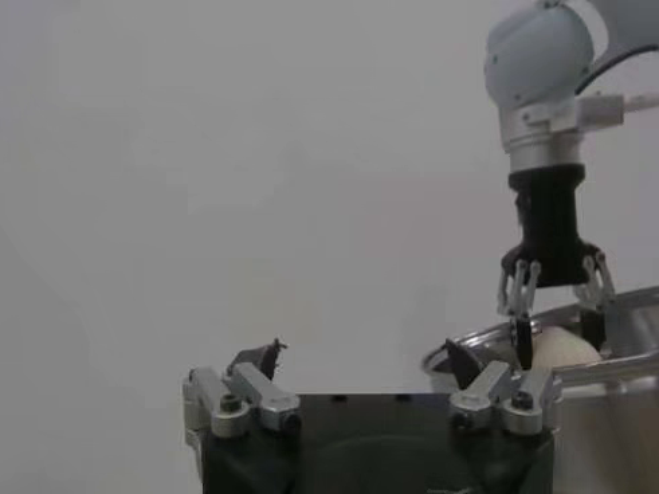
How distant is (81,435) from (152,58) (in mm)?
481

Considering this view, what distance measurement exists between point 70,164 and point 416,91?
462 millimetres

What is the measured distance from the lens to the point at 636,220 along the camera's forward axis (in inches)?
25.68

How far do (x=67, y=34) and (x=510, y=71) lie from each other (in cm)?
53.7

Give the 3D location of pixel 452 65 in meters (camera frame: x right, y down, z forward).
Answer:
(0.175, -0.257, 0.619)

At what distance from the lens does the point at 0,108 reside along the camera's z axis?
1.805 ft

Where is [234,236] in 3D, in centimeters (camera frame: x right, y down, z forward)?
(-12.3, -1.3, 57.4)

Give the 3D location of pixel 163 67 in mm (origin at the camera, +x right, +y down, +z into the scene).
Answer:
(-214, -231, 572)

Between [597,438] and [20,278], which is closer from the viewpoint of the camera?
[597,438]

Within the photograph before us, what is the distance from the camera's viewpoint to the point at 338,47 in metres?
0.60

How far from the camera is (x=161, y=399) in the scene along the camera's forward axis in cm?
55.6

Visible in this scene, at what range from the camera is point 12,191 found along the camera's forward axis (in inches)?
21.57

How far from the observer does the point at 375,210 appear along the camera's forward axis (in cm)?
59.5

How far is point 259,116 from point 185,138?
0.10 meters

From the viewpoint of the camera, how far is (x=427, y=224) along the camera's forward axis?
602mm

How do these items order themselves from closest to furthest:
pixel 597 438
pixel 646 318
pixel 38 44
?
pixel 597 438, pixel 646 318, pixel 38 44

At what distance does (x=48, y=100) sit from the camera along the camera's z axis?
557mm

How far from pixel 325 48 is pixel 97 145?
32.2cm

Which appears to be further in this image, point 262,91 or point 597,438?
point 262,91

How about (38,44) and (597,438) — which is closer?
(597,438)

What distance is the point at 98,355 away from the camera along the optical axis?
55.1cm

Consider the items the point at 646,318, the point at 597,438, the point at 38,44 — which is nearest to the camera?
the point at 597,438

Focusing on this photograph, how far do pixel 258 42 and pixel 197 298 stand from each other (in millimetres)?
346
